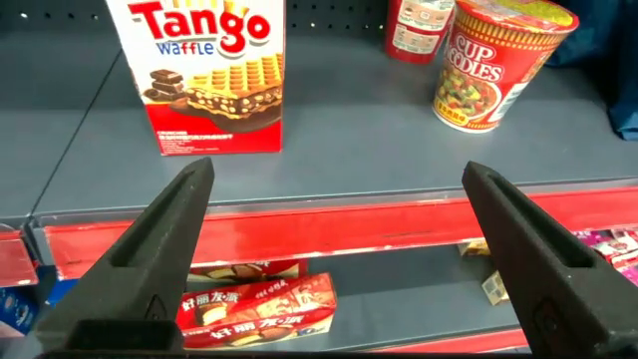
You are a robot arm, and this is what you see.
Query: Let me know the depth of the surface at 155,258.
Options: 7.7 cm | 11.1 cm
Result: 7.7 cm
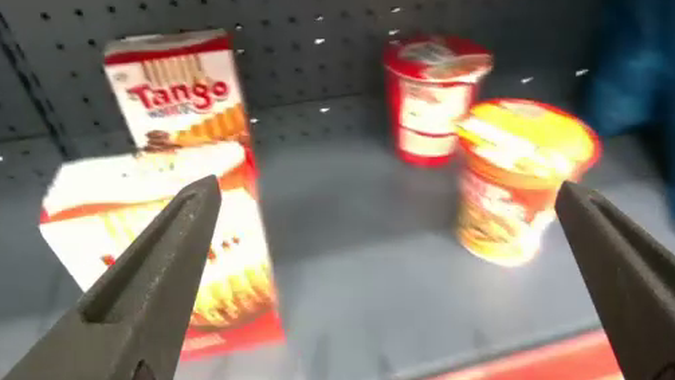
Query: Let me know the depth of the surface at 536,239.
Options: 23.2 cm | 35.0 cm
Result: 35.0 cm
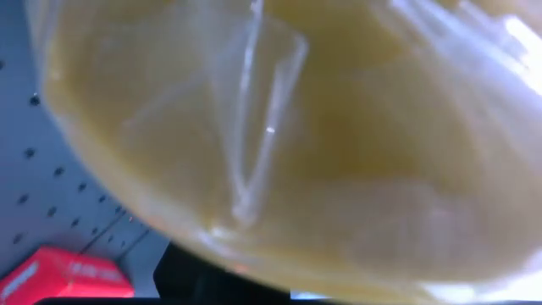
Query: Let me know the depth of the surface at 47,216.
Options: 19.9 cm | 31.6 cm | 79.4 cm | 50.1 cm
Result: 19.9 cm
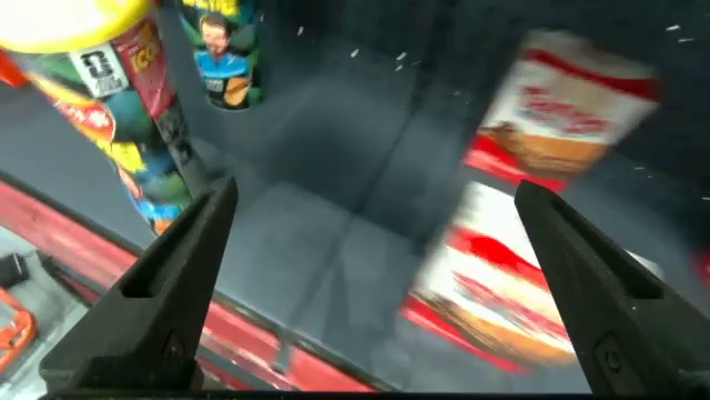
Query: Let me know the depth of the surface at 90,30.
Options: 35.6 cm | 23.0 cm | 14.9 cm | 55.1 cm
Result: 14.9 cm
